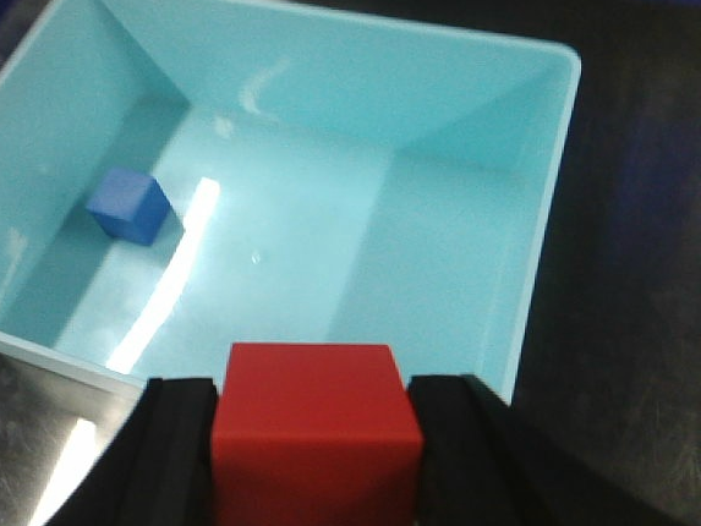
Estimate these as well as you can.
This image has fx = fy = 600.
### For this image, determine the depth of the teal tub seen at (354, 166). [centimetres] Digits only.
42.2

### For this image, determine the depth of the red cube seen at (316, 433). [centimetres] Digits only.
9.5

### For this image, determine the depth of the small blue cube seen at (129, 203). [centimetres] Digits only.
38.1

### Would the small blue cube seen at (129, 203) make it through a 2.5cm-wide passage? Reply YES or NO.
NO.

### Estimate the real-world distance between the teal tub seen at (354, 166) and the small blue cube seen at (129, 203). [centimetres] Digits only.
15.3

